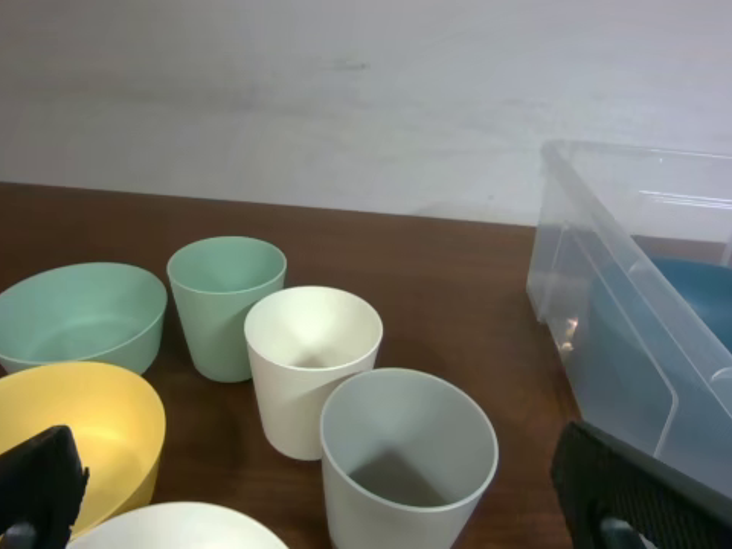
### Pixel <278, 389> is how far from the camera?
A) 5 inches B) 10 inches
B

### Please report the distance between the lens and pixel <176, 296>.
A) 45 inches B) 12 inches C) 6 inches D) 24 inches
B

### What is the distance between the camera and pixel <235, 415>?
A) 13 inches B) 27 inches
A

### Any idea how far pixel <626, 203> is from pixel <252, 468>?
A) 15 inches B) 6 inches C) 25 inches D) 9 inches
A

